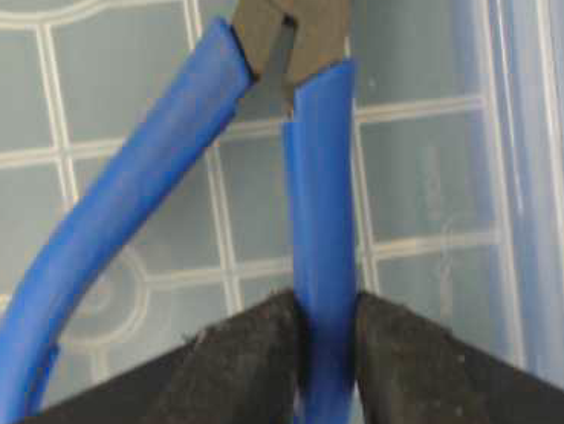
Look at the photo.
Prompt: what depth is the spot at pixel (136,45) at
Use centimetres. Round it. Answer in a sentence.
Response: The spot at pixel (136,45) lies at roughly 18 cm from the camera.

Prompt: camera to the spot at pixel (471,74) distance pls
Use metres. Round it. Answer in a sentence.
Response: The z-distance from the camera to the spot at pixel (471,74) is 0.18 m.

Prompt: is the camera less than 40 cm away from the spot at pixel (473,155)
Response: Yes

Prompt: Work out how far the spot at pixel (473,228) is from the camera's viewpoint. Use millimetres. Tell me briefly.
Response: The depth of the spot at pixel (473,228) is 186 mm.

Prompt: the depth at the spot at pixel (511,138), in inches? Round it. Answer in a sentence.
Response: The camera sees the spot at pixel (511,138) at a depth of 7 in.

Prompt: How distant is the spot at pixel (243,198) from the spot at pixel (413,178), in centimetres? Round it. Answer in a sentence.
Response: The spot at pixel (413,178) and the spot at pixel (243,198) sit about 3 cm from each other.

